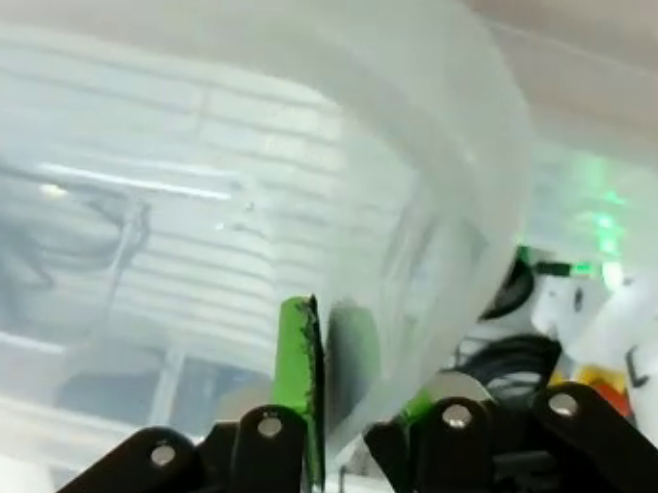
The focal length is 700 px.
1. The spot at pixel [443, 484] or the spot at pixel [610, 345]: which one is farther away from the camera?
the spot at pixel [610, 345]
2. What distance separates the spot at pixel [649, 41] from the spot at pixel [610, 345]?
about 0.285 meters
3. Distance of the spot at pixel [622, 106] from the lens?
about 0.356 meters
